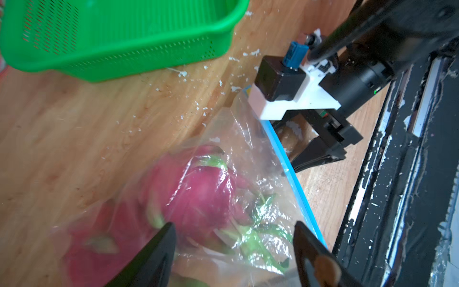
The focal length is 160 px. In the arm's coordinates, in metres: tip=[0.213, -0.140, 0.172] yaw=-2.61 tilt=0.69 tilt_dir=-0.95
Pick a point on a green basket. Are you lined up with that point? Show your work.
Green basket: at (158, 27)
Going straight down, the gripper lands at: (240, 196)
Gap right in the picture ≈ -0.166 m
Gap up in the picture ≈ 0.316 m
Picture right, in the arm's axes = (cos(yaw), sin(yaw)) = (cos(-2.61), sin(-2.61)) = (-0.862, -0.507)
Picture up, in the arm's axes = (-sin(yaw), cos(yaw)) = (0.507, -0.862)
Move = gap right * picture right + gap up * picture up = -0.166 * (-0.862, -0.507) + 0.316 * (0.507, -0.862) = (0.303, -0.188) m
Goal = tip + move = (0.213, -0.140) + (0.303, -0.188) = (0.516, -0.328) m
Distance to move = sqrt(0.303^2 + (-0.188)^2) = 0.357 m
Lined up (within 0.02 m)? 0.357 >= 0.02, so no
